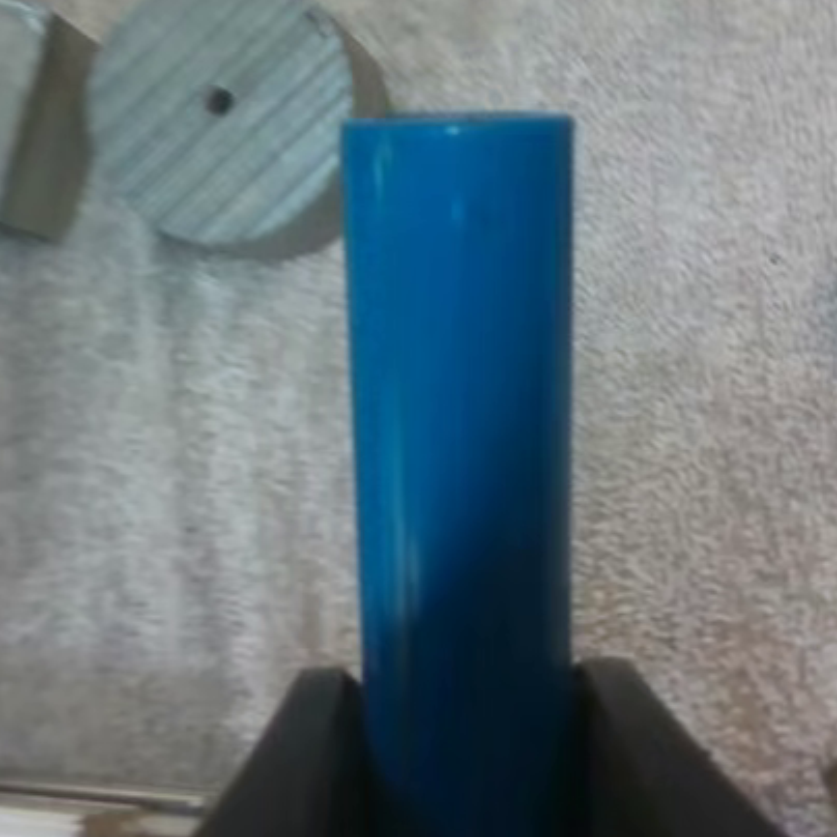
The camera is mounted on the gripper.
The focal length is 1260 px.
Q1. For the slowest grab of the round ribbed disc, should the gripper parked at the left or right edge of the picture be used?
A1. Right.

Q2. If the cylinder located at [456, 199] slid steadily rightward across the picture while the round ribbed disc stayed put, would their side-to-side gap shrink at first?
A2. No.

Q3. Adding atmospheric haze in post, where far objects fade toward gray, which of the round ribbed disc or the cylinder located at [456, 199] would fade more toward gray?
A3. The round ribbed disc.

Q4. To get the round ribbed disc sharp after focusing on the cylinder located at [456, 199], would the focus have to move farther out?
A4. Yes.

